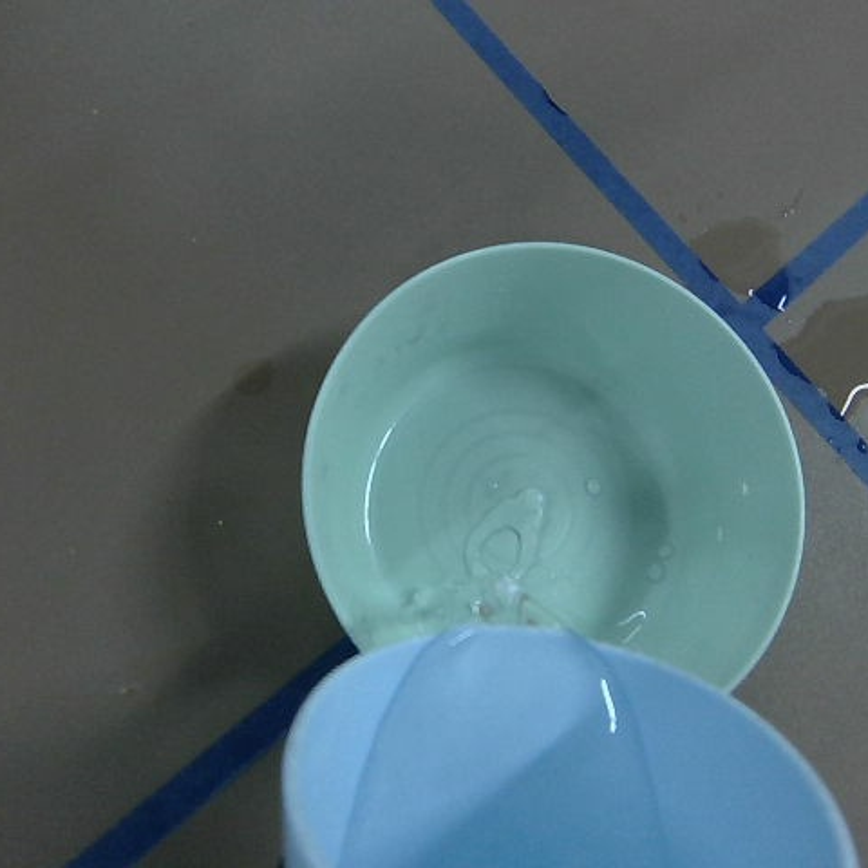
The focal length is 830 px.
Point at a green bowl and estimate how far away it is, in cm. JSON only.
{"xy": [547, 443], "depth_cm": 24.1}
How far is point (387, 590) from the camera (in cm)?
22.3
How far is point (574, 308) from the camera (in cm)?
22.4
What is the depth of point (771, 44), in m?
0.29
